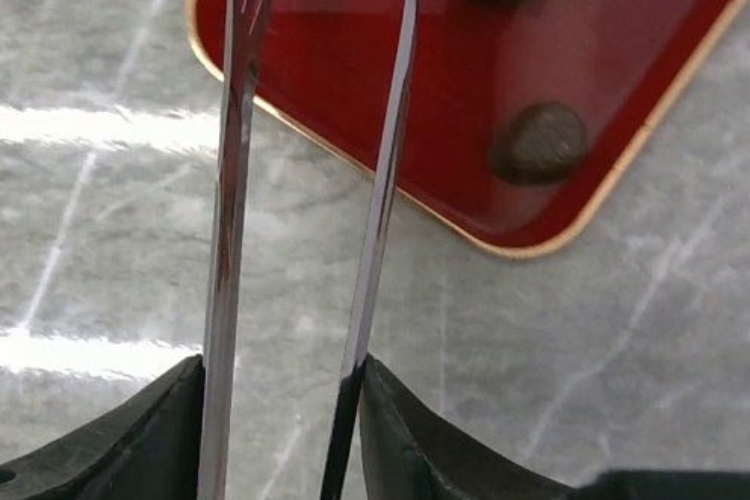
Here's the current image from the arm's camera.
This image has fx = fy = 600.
How wide does the hand have to open to take the dark round chunk seen at column 540, row 147?
Answer:
2.9 cm
How much is the distance from the dark round chunk seen at column 540, row 147 to the red tray seen at column 617, row 30?
Answer:
5.8 cm
What is the distance between the camera and the dark round chunk seen at column 540, row 147?
Answer:
21.5 cm
